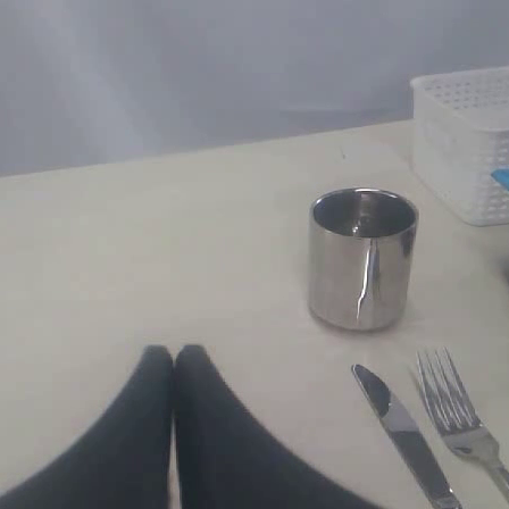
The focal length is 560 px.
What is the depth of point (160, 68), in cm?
88.6
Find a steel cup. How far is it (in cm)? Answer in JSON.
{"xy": [363, 259], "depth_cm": 33.7}
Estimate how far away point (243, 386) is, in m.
0.345
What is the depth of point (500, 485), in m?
0.275
